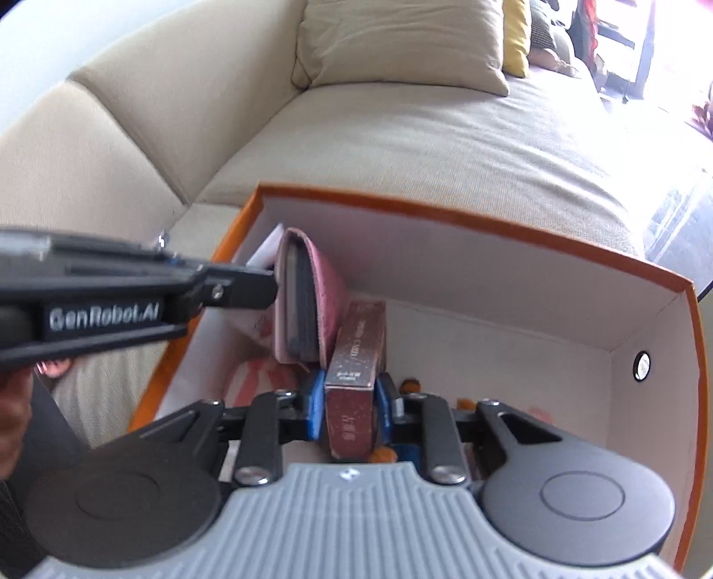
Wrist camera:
Do you think the spot at pixel <551, 174> or the spot at pixel <370, 41> is closer to the camera?
Answer: spot at pixel <551, 174>
How far back from the lens is the spot at pixel <298, 223>? [centimetres] Digits only.
Answer: 22.1
i need the depth for the spot at pixel <441, 360>
[centimetres] Digits only.
Answer: 24.8
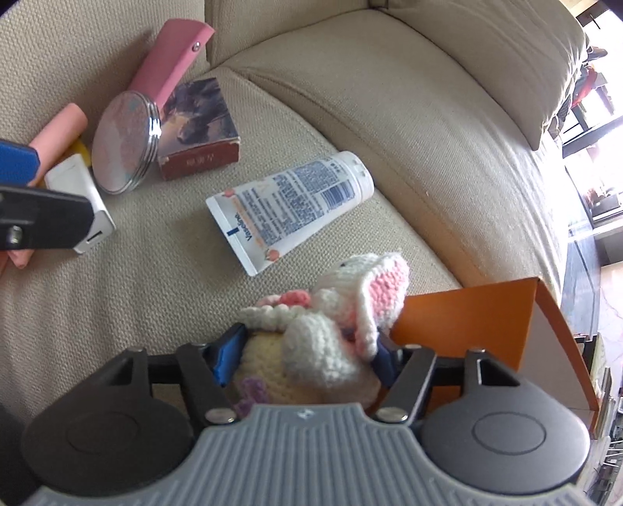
Do you think the spot at pixel <330, 390> or the spot at pixel <367, 114> is closer to the camera?
Answer: spot at pixel <330, 390>
How far back from the lens is the spot at pixel <220, 241>? [centimetres] Digits only.
Answer: 18.8
i need the depth for the spot at pixel <301, 79>
[centimetres] Digits only.
Answer: 25.2
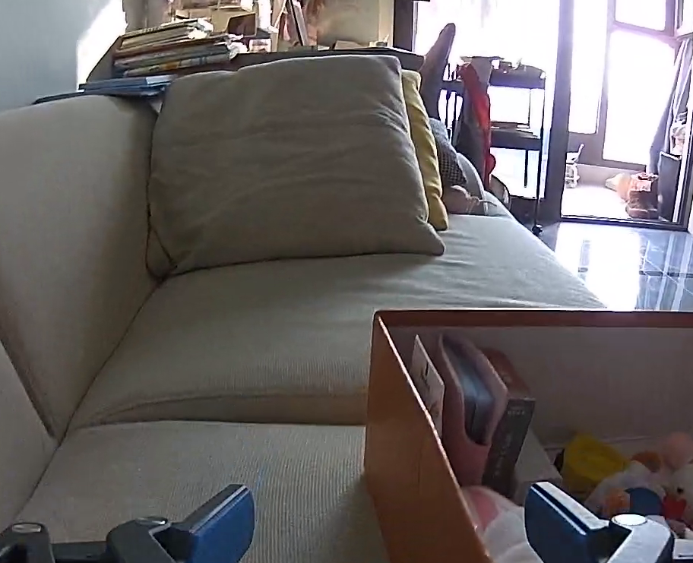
Do you think the spot at pixel <59, 123> or the spot at pixel <643, 61> is closer to the camera?
Answer: spot at pixel <59, 123>
How far back from the lens is the spot at pixel <453, 324>? [centimetres] Digits only.
Answer: 35.0
i need the depth for the spot at pixel <99, 530>
[centimetres] Digits only.
Answer: 32.7
